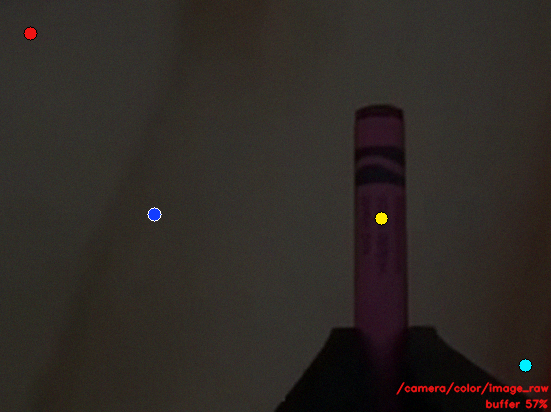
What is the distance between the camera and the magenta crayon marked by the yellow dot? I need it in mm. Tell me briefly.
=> 102 millimetres, roughly.
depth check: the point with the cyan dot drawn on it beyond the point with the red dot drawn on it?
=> Yes.
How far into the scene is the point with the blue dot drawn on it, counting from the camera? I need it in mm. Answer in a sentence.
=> The point with the blue dot drawn on it sits about 193 millimetres away.
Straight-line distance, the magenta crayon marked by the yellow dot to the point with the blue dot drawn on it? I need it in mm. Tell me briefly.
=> About 103 millimetres.
